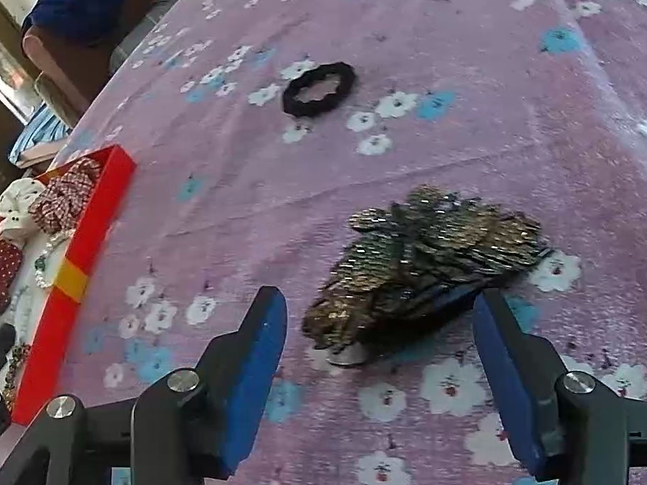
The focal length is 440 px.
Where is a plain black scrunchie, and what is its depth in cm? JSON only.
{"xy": [297, 108], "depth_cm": 29.8}
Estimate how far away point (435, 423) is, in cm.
14.5
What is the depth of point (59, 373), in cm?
23.7
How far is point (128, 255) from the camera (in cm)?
28.4
